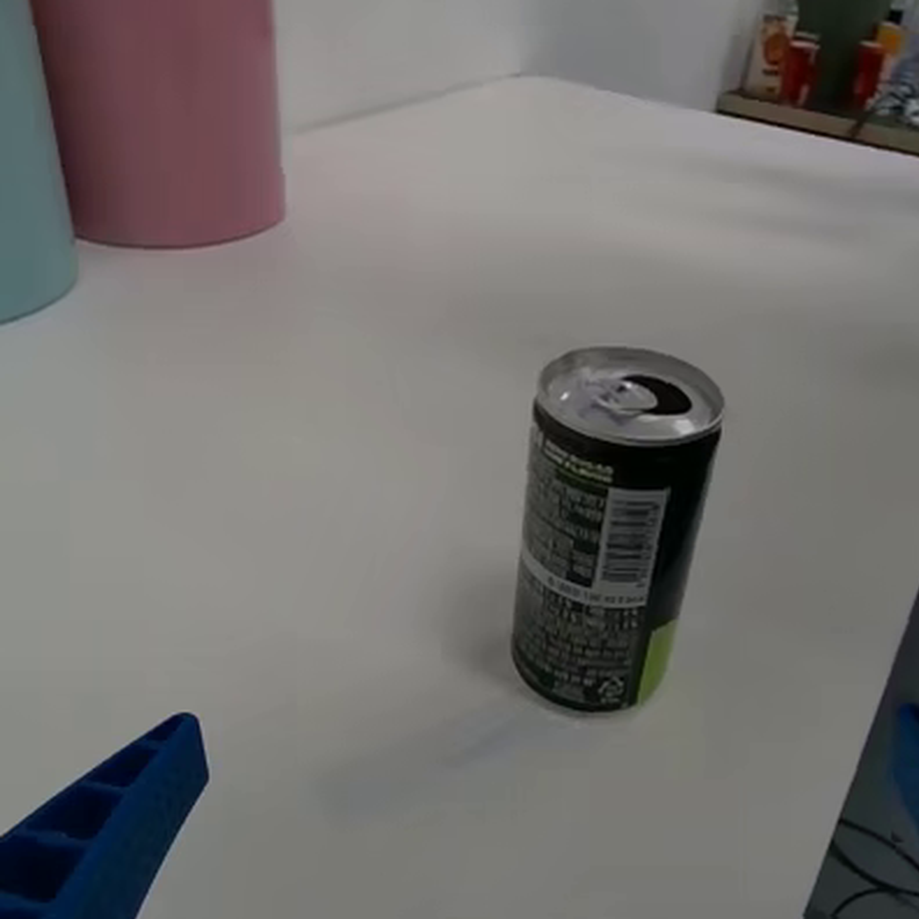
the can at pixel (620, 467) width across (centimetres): 4.9
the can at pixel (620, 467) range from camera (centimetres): 23.6
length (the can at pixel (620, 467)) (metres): 0.113
